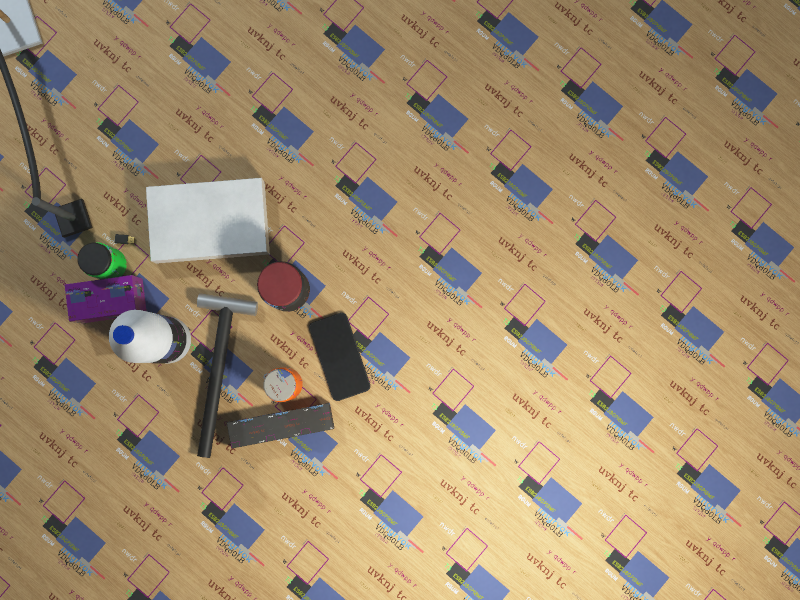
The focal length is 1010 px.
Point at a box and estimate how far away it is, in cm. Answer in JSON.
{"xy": [207, 220], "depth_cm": 188.0}
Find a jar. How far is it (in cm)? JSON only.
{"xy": [282, 384], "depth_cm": 179.0}
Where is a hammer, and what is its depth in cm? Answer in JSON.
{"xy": [218, 360], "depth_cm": 188.1}
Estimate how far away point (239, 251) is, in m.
1.88
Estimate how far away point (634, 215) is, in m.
1.92
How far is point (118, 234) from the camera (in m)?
1.91
